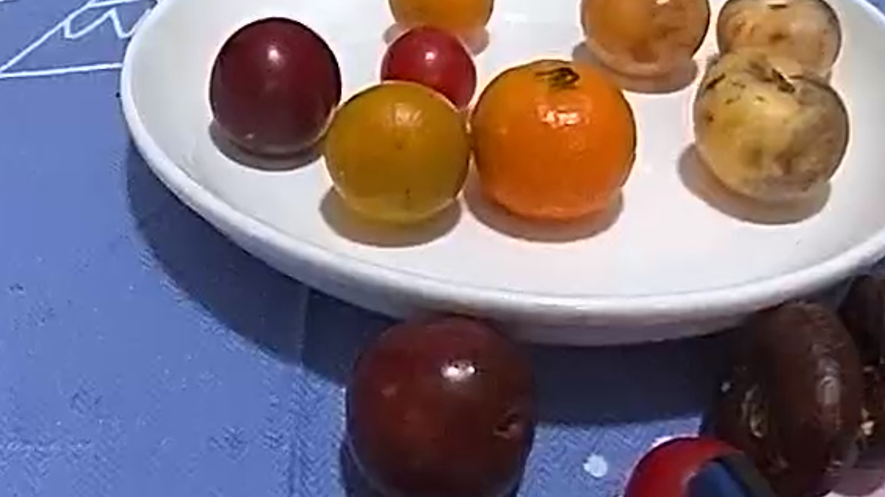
- Against the orange near (553, 129), is the white plate near (683, 264) down or up in the picture?
= down
- At a 10 centimeters opening, is the orange near (553, 129) too wide for the gripper fingers? Write 1 for yes and 0 for no.
= 0
- Does the white plate near (683, 264) have to move left or right to be centred horizontally in the picture?
= left
